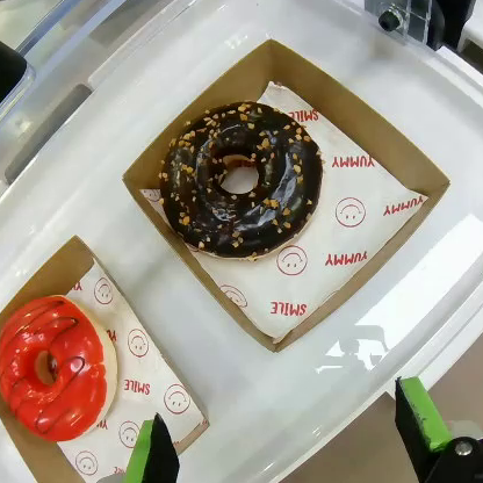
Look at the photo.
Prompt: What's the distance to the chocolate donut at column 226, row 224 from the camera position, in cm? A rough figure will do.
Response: 22 cm

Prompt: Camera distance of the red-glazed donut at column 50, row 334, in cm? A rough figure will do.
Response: 23 cm

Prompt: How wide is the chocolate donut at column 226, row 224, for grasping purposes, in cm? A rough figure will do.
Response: 9 cm

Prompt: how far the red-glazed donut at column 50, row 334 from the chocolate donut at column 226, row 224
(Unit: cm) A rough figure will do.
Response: 12 cm

